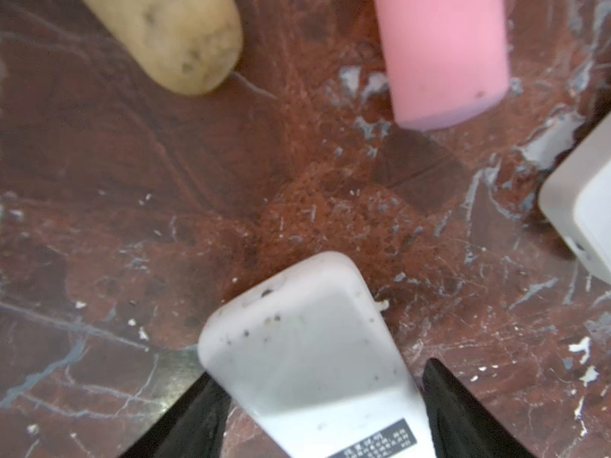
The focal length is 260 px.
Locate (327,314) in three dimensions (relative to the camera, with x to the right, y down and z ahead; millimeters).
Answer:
(7, 23, 74)

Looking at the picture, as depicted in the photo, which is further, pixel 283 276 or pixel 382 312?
pixel 382 312

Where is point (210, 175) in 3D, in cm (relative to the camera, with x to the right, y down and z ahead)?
(-2.7, -1.5, 7.7)

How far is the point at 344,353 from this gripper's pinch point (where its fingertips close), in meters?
0.021

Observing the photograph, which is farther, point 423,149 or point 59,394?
point 59,394

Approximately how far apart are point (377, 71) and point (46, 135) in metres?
0.088

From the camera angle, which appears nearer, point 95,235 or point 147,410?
point 95,235

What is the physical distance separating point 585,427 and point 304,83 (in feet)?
0.744

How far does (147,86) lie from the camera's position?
2.72 inches

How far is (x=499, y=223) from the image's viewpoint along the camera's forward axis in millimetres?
88

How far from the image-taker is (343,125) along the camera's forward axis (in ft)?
0.244

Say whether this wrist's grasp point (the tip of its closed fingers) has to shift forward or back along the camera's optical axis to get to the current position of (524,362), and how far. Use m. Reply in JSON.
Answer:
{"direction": "forward", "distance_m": 0.019}

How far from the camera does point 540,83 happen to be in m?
0.072

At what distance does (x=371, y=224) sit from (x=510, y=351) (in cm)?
9.3

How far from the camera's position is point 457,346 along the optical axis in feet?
0.349

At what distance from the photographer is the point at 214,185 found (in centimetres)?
7.8

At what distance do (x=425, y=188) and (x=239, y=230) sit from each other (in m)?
0.062

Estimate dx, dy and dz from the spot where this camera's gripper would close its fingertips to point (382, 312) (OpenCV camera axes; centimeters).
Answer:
(2.2, -2.0, 0.4)

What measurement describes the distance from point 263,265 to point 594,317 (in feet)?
0.492

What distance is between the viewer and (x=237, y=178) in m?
0.078

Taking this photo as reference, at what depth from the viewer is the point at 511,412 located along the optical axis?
0.125 meters

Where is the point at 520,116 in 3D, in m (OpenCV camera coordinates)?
(0.068, -0.033, 0.076)

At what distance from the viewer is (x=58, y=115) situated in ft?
0.232

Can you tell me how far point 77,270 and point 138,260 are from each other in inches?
0.70

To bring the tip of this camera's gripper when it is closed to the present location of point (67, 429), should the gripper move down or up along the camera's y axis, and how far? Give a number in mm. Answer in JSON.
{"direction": "down", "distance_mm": 21}
